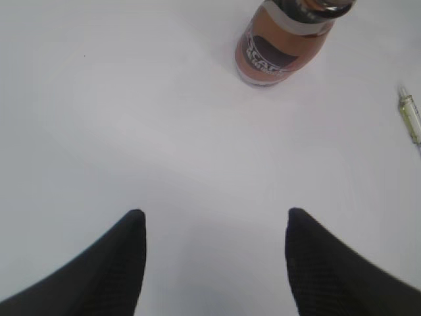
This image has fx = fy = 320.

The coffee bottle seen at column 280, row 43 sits 22.3 centimetres from the camera.
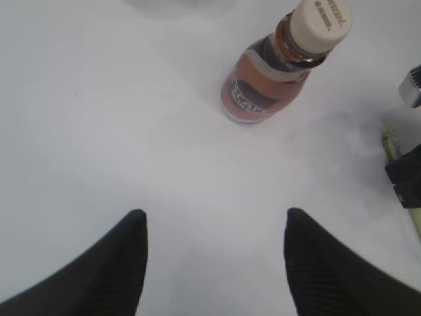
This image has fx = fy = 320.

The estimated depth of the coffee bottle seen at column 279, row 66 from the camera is 21.2 centimetres.
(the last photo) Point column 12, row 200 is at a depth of 27.9 centimetres.
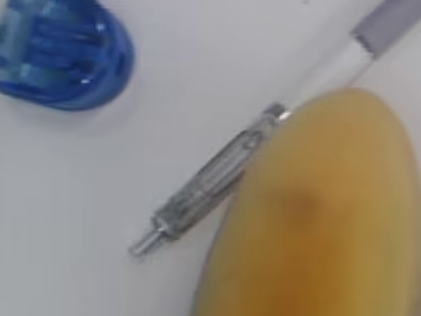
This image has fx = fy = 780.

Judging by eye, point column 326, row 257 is 17.9 centimetres from the camera.
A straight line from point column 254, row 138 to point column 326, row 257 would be 6.7 centimetres long.
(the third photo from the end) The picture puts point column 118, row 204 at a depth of 28.7 centimetres.
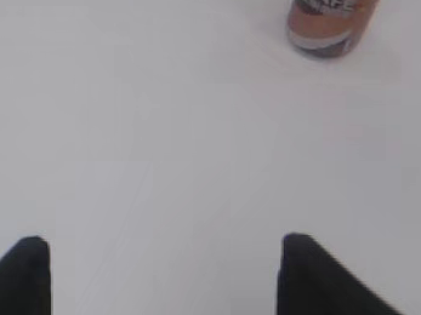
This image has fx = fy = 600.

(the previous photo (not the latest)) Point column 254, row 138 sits 23.8 centimetres from the camera.
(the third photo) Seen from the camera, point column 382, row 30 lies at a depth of 23.3 centimetres.
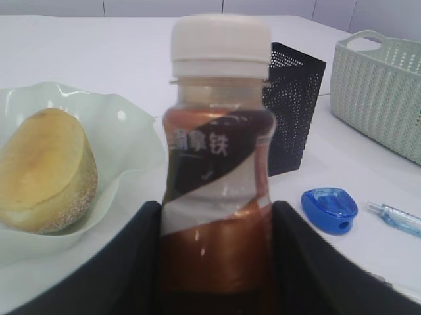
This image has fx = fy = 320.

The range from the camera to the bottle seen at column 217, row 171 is 9.2 centimetres.
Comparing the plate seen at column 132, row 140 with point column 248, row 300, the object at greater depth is the plate seen at column 132, row 140.
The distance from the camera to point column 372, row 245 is 26.3 centimetres.
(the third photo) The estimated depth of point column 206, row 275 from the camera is 20.0 centimetres.
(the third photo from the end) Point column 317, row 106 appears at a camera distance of 19.1 centimetres.
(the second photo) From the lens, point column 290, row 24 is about 18.8 centimetres away.
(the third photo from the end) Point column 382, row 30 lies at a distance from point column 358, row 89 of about 1.9 centimetres.
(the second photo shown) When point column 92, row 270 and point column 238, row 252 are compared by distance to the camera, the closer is point column 92, row 270.
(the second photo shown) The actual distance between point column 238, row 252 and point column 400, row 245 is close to 17.4 centimetres.
